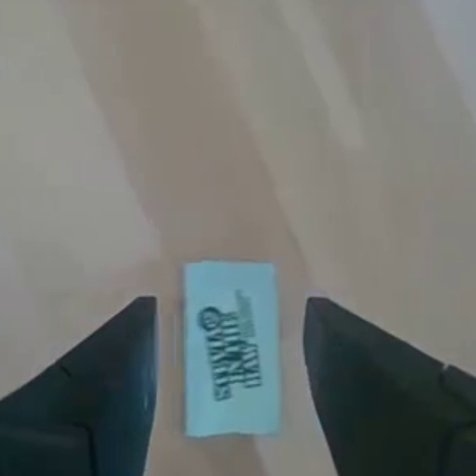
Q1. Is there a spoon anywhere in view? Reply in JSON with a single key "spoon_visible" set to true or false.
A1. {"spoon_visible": false}

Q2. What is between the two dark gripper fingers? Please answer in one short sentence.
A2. A small pale blue packet with dark printing is between the gripper fingers.

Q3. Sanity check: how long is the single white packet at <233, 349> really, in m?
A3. Around 0.062 meters.

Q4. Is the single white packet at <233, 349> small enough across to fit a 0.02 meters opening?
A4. Nope.

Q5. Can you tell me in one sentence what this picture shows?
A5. A dark two-fingered gripper is positioned over a small, pale blue printed packet lying on a light wood-toned surface.

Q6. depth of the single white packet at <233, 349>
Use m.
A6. Around 0.191 meters.

